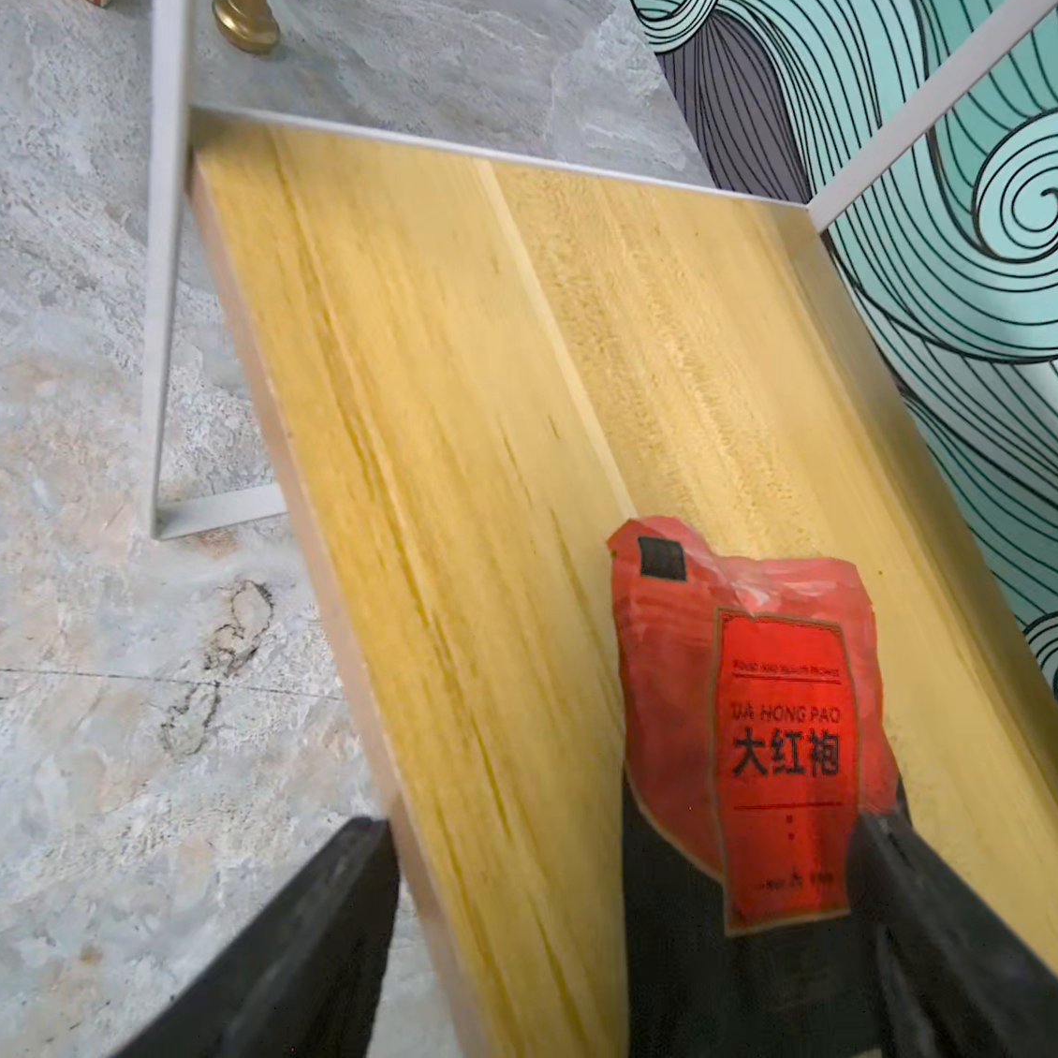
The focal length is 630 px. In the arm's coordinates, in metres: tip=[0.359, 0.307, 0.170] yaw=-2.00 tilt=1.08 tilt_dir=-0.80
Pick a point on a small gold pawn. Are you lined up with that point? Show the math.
Small gold pawn: pixel (243, 14)
Spot straight below the gripper: (615, 849)
Offset right in the image ≈ -0.119 m
Offset up in the image ≈ 0.325 m
Image right, in the arm's axes = (cos(yaw), sin(yaw)) = (cos(-2.00), sin(-2.00)) = (-0.416, -0.909)
Image up, in the arm's axes = (-sin(yaw), cos(yaw)) = (0.909, -0.416)
Move = offset right × image right + offset up × image up = -0.119 × (-0.416, -0.909) + 0.325 × (0.909, -0.416) = (0.345, -0.027) m
Target = tip + move = (0.359, 0.307) + (0.345, -0.027) = (0.704, 0.280) m
Length of the move = √(0.345² + (-0.027)²) = 0.346 m
Lined up (within 0.02 m)? 0.346 ≥ 0.02, so no
